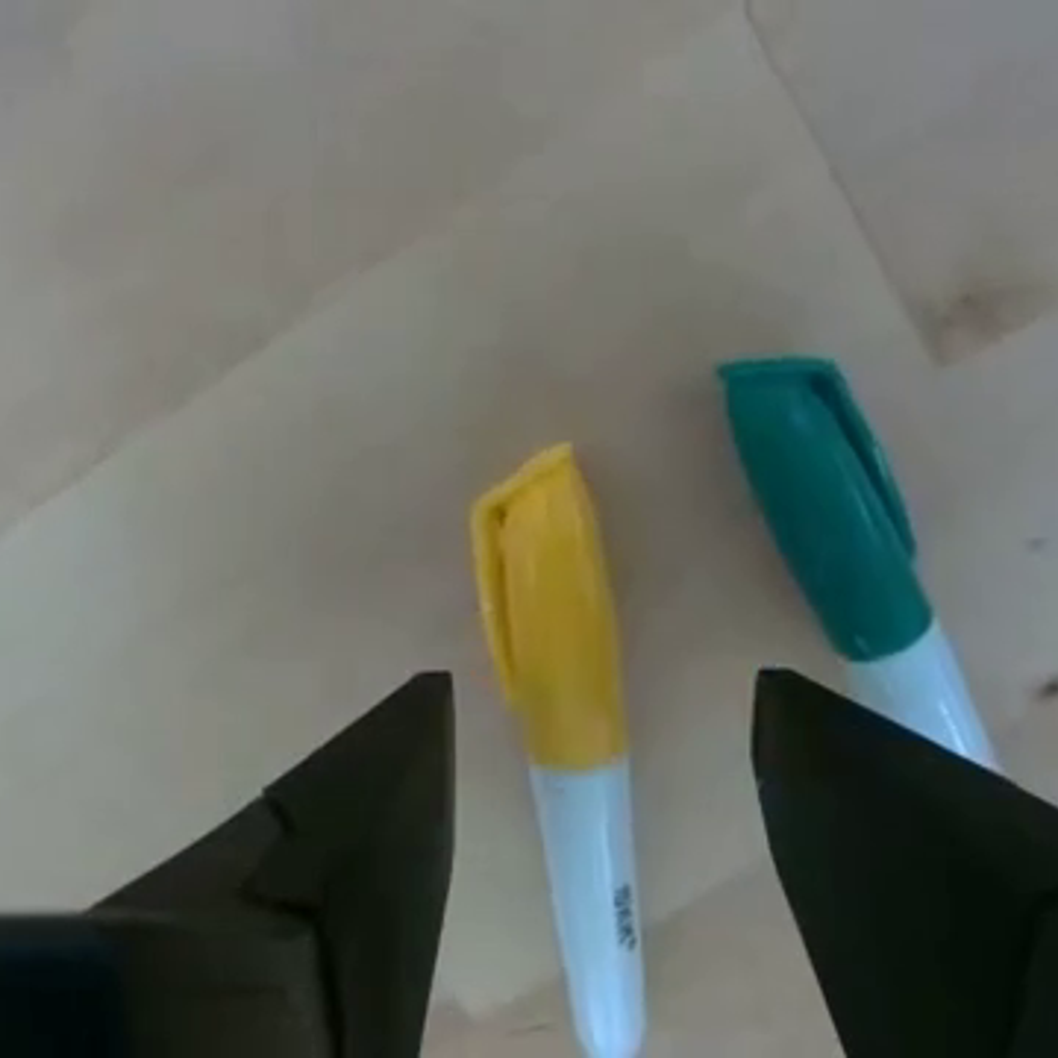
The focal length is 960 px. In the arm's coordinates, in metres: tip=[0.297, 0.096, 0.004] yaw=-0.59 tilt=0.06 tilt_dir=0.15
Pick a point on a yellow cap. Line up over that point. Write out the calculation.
Yellow cap: pixel (559, 733)
Spot straight below the gripper: (587, 675)
Gap right in the picture ≈ -0.004 m
Gap up in the picture ≈ -0.008 m
Picture right, in the arm's axes = (cos(yaw), sin(yaw)) = (cos(-0.59), sin(-0.59)) = (0.831, -0.556)
Picture up, in the arm's axes = (-sin(yaw), cos(yaw)) = (0.556, 0.831)
Move = gap right × picture right + gap up × picture up = -0.004 × (0.831, -0.556) + (-0.008) × (0.556, 0.831) = (-0.008, -0.004) m
New position = tip + move = (0.297, 0.096) + (-0.008, -0.004) = (0.289, 0.092) m
Length of the move = √((-0.008)² + (-0.004)²) = 0.009 m
Already lined up (within 0.02 m)? 0.009 < 0.02, so yes
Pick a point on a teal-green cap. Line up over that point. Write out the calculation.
Teal-green cap: pixel (847, 559)
Spot straight below the gripper: (587, 675)
Gap right in the picture ≈ 0.030 m
Gap up in the picture ≈ 0.015 m
Picture right, in the arm's axes = (cos(yaw), sin(yaw)) = (cos(-0.59), sin(-0.59)) = (0.831, -0.556)
Picture up, in the arm's axes = (-sin(yaw), cos(yaw)) = (0.556, 0.831)
Move = gap right × picture right + gap up × picture up = 0.030 × (0.831, -0.556) + 0.015 × (0.556, 0.831) = (0.033, -0.004) m
New position = tip + move = (0.297, 0.096) + (0.033, -0.004) = (0.330, 0.092) m
Length of the move = √(0.033² + (-0.004)²) = 0.033 m
Already lined up (within 0.02 m)? 0.033 ≥ 0.02, so no
